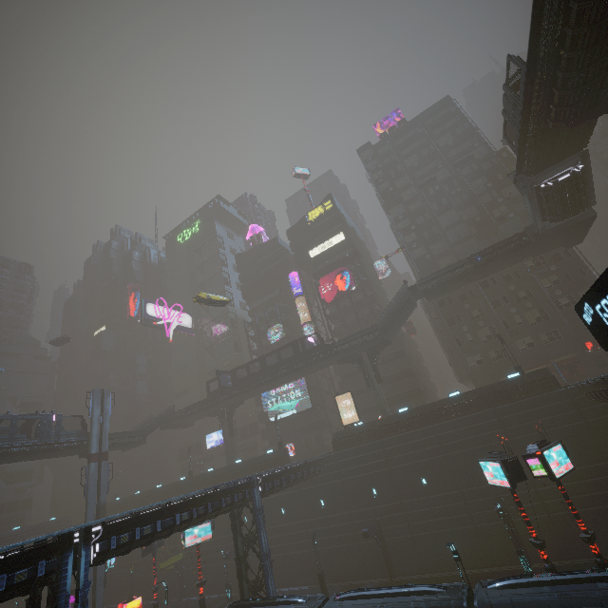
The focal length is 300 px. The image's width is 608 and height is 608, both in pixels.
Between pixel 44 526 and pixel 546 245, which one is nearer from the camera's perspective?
pixel 546 245

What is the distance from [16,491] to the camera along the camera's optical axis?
79.9 metres

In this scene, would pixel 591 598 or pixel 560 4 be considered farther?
pixel 591 598

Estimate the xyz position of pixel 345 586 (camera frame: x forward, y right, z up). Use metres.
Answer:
(30.81, 4.19, -28.65)

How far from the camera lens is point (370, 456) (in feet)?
111

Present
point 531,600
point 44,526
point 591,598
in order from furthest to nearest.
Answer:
point 44,526, point 531,600, point 591,598

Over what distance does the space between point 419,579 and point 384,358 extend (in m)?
26.1

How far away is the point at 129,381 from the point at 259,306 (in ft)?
144

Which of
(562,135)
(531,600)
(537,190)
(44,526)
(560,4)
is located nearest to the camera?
(560,4)

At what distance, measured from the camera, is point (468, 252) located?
4391cm

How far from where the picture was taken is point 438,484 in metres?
30.2

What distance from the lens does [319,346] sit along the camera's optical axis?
4166cm

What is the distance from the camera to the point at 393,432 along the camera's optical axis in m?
33.8

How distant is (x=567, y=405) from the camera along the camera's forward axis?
87.9 ft

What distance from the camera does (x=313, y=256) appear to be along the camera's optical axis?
193 ft

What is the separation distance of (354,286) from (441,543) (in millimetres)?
34130

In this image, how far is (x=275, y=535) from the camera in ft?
122

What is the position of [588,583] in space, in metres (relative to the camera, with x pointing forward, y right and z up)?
(13.50, 12.64, -12.42)

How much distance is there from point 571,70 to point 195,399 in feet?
250

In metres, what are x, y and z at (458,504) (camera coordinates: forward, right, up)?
(28.78, 14.62, -19.02)

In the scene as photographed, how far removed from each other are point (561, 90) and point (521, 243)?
55.3ft

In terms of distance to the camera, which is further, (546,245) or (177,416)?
(177,416)

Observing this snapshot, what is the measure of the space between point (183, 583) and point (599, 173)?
123 m
